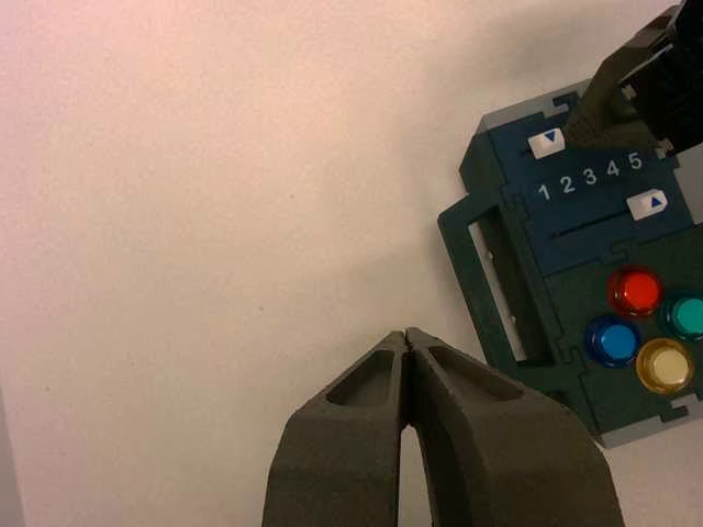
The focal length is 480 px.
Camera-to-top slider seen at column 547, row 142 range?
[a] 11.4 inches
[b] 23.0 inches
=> [a] 11.4 inches
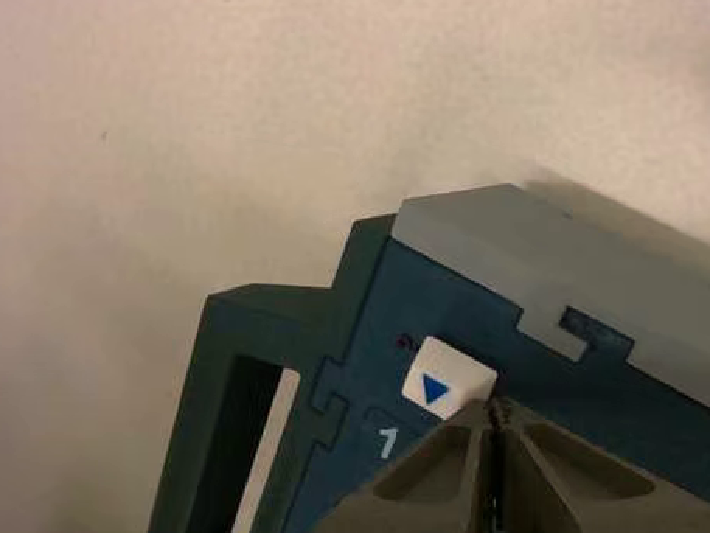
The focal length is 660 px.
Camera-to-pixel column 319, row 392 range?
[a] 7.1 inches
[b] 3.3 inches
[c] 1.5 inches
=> [a] 7.1 inches
